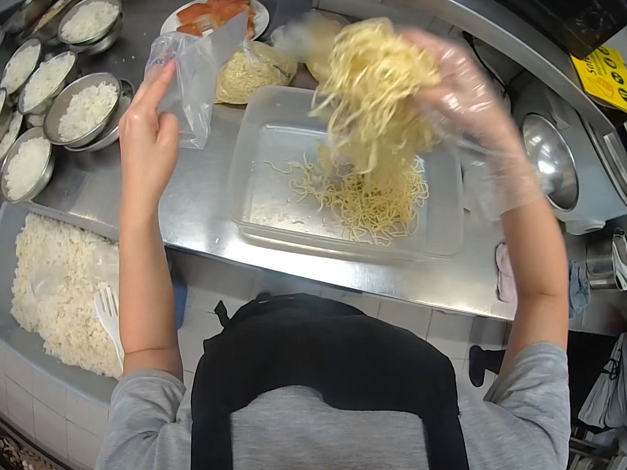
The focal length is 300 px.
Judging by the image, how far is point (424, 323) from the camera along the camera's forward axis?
1299 mm

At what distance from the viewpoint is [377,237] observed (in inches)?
19.88

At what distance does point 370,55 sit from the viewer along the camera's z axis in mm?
206

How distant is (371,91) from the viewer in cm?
21.5

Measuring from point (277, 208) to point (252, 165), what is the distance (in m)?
0.094

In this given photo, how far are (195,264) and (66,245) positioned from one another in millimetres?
654

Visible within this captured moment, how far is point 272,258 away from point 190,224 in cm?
15.2

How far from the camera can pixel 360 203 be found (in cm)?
50.4

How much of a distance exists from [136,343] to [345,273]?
33.9 cm

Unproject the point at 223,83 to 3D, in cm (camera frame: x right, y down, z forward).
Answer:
(-16.2, -28.1, 47.2)

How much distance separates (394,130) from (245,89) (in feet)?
1.066

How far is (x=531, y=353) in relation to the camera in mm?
203

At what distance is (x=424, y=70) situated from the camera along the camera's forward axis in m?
0.205

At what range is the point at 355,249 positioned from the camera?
50.0 centimetres

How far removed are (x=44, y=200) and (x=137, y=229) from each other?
444 millimetres

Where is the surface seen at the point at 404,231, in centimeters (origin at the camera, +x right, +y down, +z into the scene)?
(16.5, -0.7, 51.5)

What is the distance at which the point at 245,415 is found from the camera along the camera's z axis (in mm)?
181

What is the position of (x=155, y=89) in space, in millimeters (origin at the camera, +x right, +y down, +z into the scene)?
(-139, -133, 212)
